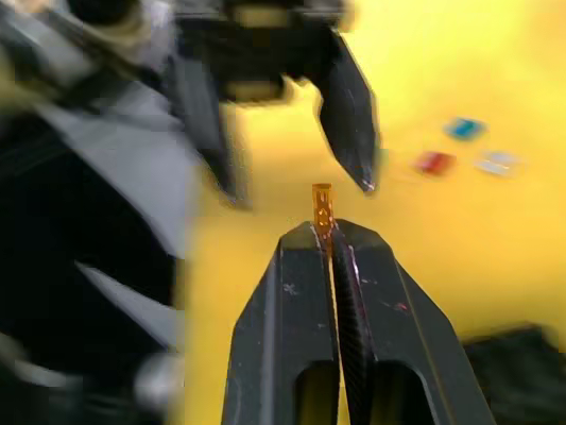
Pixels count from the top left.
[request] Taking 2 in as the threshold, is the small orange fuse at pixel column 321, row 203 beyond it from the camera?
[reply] yep
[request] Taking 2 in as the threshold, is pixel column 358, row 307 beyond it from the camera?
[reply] yep
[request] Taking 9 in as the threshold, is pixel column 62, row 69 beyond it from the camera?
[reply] yep
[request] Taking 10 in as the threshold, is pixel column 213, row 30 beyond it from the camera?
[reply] nope
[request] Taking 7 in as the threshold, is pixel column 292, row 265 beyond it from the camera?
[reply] nope
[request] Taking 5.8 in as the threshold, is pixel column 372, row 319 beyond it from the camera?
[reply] nope
